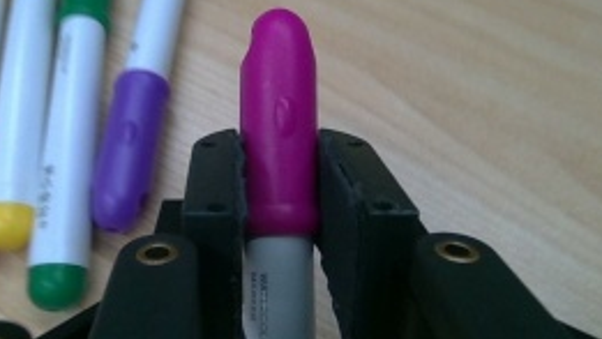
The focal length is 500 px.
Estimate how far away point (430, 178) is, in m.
0.15
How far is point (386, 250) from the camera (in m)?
0.07
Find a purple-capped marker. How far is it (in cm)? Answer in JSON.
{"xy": [130, 141], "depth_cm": 13.6}
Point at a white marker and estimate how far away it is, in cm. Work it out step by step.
Location: (8, 194)
Edge pixels: (1, 71), (47, 77)
Apparent size = sqrt((47 - 1)**2 + (77 - 71)**2) = 46 px
Real size ~ 1.3 cm
Distance from the camera = focal length * real size / apparent size = 500 * 1.3 / 46 = 14.1 cm
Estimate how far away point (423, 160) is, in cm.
15.1
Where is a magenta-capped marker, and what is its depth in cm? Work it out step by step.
Location: (280, 125)
Edge pixels: (241, 123), (317, 123)
Apparent size = 317 - 241 = 76 px
Real size ~ 1.6 cm
Distance from the camera = focal length * real size / apparent size = 500 * 1.6 / 76 = 10.5 cm
